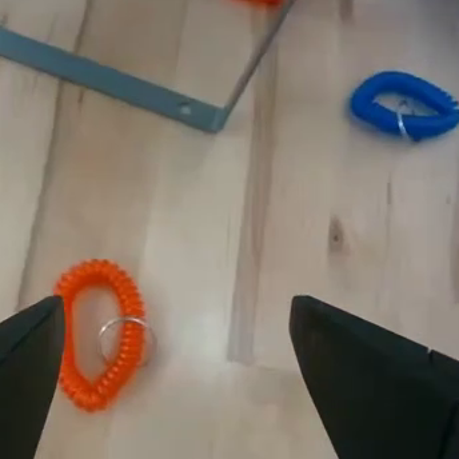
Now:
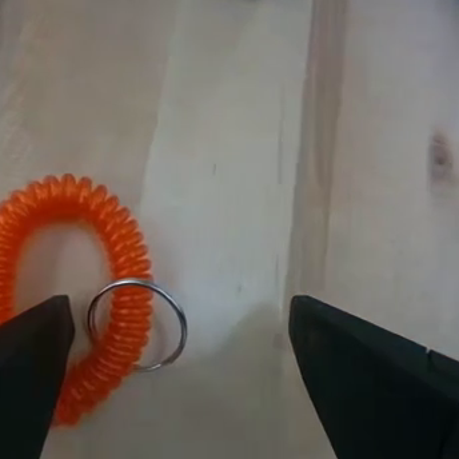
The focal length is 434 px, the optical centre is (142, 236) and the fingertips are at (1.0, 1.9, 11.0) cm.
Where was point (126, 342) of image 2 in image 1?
[128, 359]
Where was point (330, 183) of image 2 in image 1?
[261, 254]
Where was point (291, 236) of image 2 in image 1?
[234, 293]
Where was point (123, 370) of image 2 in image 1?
[126, 376]
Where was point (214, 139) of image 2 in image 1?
[185, 232]
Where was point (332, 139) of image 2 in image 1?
[263, 228]
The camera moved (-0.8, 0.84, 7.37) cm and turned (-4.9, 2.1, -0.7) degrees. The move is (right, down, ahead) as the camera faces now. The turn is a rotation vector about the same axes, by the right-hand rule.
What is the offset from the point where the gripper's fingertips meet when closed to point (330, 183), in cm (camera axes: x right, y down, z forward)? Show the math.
Match in image 1: (261, 254)
Lens distortion: small
Corrected for the turn = (261, 254) rotated by (4.9, -2.1, 0.7) degrees = (244, 218)
Shift in x = 244 - 330 = -86 px
Pixels from centre = 244 - 142 = 102 px
Depth = (focal length * move right - pixels from centre * move ahead) / shift = (434 * (-0.8) - 102 * 7.37) / (-86) = (-347.2 - 751.74) / (-86) = -1098.94 / (-86) = 12.8 cm
Right of the camera = (x - centre x) * depth / focal length = (330 - 142) * 12.8 / 434 = 5.5 cm
Down from the camera = (y - centre y) * depth / focal length = (183 - 236) * 12.8 / 434 = -1.6 cm
Offset = (right, down, depth) - fingertips = (5.5, -1.6, 12.8) - (1.0, 1.9, 11.0) = (4.5, -3.5, 1.8) cm
Between the fingers? no
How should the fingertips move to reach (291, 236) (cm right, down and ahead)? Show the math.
Match in image 1: (234, 293)
Lens distortion: small
Corrected for the turn = (234, 293) rotated by (4.9, -2.1, 0.7) degrees = (216, 256)
Shift in x = 216 - 291 = -75 px
Pixels from centre = 216 - 142 = 74 px
Depth = (focal length * move right - pixels from centre * move ahead) / shift = (434 * (-0.8) - 74 * 7.37) / (-75) = (-347.2 - 545.38) / (-75) = -892.58 / (-75) = 11.9 cm
Right of the camera = (x - centre x) * depth / focal length = (291 - 142) * 11.9 / 434 = 4.1 cm
Down from the camera = (y - centre y) * depth / focal length = (236 - 236) * 11.9 / 434 = 0.0 cm
Offset = (right, down, depth) - fingertips = (4.1, 0.0, 11.9) - (1.0, 1.9, 11.0) = (3.1, -1.9, 0.9) cm
Between the fingers? no
